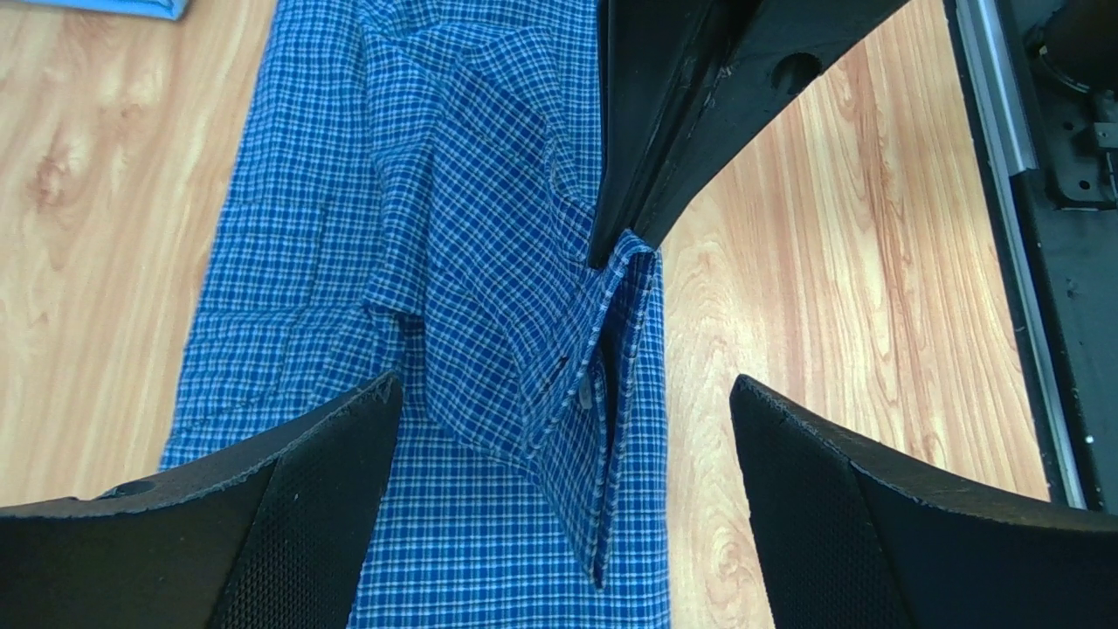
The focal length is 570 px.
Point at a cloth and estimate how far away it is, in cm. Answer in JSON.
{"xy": [397, 263], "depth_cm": 25.4}
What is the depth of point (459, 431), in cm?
24.3
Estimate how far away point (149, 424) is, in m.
0.290
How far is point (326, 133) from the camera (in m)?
0.324
